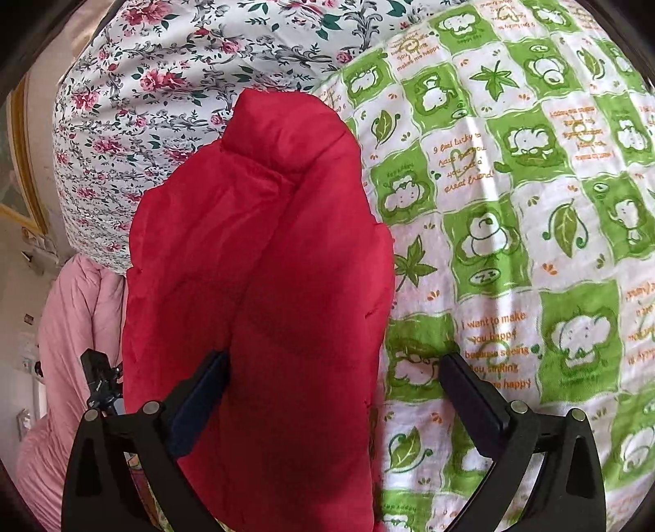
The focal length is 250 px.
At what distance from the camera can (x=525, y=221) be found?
3.39 inches

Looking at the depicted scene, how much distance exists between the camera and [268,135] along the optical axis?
0.123m

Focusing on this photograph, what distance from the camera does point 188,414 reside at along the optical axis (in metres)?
0.070

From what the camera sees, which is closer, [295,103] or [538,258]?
[538,258]

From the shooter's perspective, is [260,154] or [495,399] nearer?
[495,399]

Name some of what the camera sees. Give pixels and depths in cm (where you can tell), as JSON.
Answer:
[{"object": "green-and-white quilt", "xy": [532, 229], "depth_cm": 8.3}, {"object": "pink garment", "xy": [70, 348]}]

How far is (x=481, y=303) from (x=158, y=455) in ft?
0.425

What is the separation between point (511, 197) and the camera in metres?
0.091

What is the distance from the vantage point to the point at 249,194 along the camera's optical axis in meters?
0.136

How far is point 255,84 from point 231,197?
0.464 feet

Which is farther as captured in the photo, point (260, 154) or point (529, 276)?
point (260, 154)

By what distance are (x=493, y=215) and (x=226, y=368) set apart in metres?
0.144

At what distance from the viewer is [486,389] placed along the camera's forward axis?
75 millimetres

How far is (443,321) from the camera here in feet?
0.359

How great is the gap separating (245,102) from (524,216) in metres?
0.167

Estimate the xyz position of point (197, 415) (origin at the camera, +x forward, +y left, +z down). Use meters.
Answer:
(0.077, 0.052, 0.052)

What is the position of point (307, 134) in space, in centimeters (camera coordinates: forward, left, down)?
(12.2, 1.4, -8.0)

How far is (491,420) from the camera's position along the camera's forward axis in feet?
0.204
